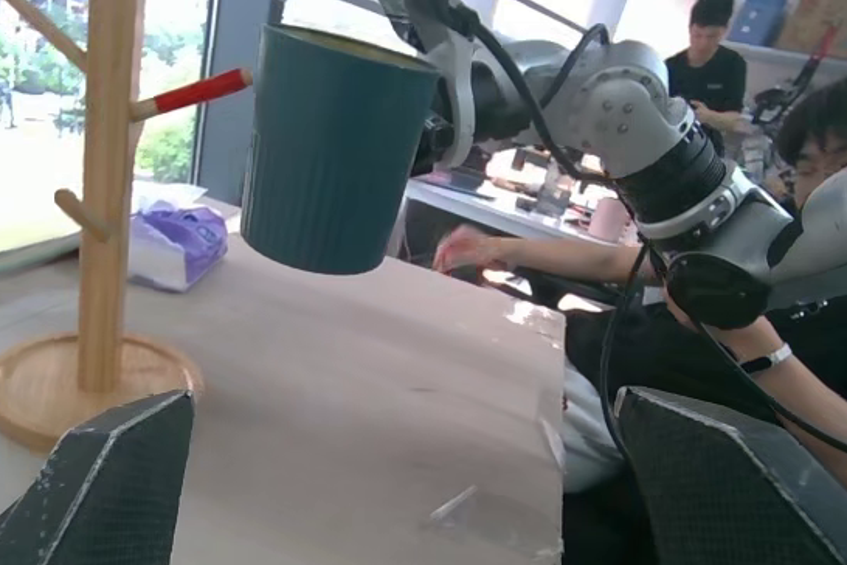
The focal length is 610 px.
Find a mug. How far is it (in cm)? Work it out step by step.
Position in the image: (335, 148)
Opposite edges: (253, 137), (408, 173)
Size in the image = √((408 − 253)² + (173 − 137)²) = 159 px
Actual size ≈ 7.8 cm
Distance = focal length × actual size ÷ size in the image = 610 × 7.8 ÷ 159 = 29.9 cm
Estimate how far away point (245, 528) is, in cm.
29.9
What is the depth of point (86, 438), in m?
0.07
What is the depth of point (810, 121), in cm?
87.4
